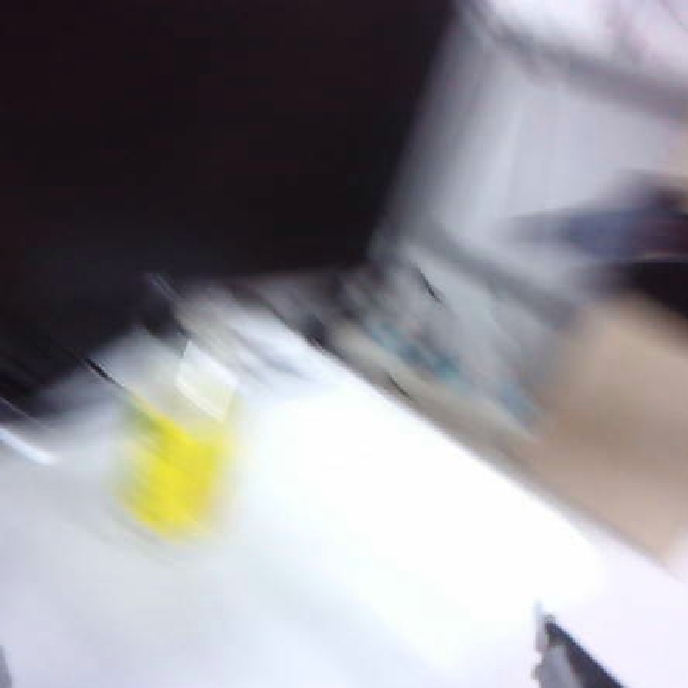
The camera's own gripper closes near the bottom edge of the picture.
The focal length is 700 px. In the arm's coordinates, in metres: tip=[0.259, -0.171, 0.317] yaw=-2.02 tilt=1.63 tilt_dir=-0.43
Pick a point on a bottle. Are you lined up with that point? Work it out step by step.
Bottle: at (178, 467)
Going straight down, the gripper lands: below the picture
Gap right in the picture: about -0.041 m
Gap up in the picture: about 0.274 m
Picture right, in the arm's axes = (cos(yaw), sin(yaw)) = (cos(-2.02), sin(-2.02)) = (-0.434, -0.901)
Picture up, in the arm's axes = (-sin(yaw), cos(yaw)) = (0.901, -0.434)
Move = gap right * picture right + gap up * picture up = -0.041 * (-0.434, -0.901) + 0.274 * (0.901, -0.434) = (0.265, -0.082) m
New position = tip + move = (0.259, -0.171) + (0.265, -0.082) = (0.524, -0.253) m
Distance to move = sqrt(0.265^2 + (-0.082)^2) = 0.277 m
Lined up (within 0.02 m)? 0.277 >= 0.02, so no
